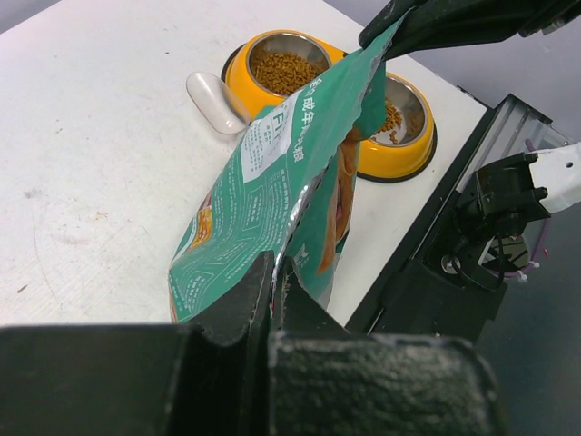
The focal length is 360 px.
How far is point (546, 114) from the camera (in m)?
0.659
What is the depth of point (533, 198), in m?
0.401
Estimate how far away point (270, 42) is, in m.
0.585
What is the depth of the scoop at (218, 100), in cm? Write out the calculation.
Physical size ~ 6.1 cm
Endpoints: (202, 114), (231, 90)
Apparent size = sqrt((231 - 202)**2 + (114 - 90)**2) = 38 px
Distance from the camera = focal length * physical size / apparent size = 360 * 6.1 / 38 = 57.8 cm
